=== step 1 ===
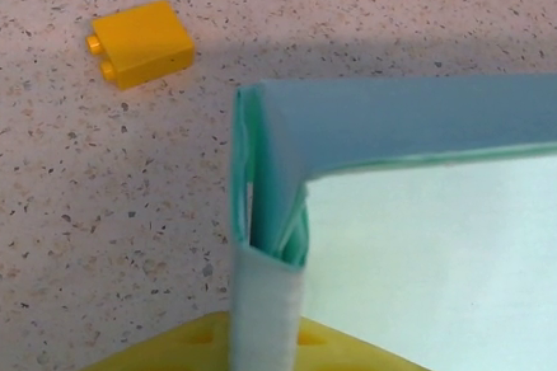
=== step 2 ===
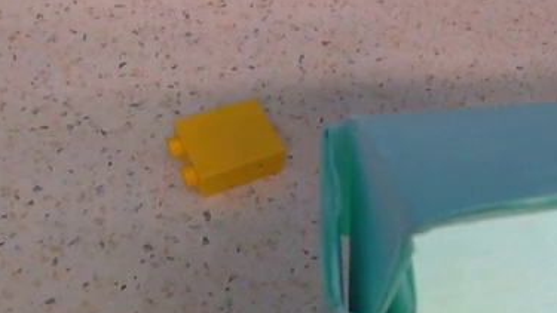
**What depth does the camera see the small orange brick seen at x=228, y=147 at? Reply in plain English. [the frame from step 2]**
It's about 24.1 cm away.

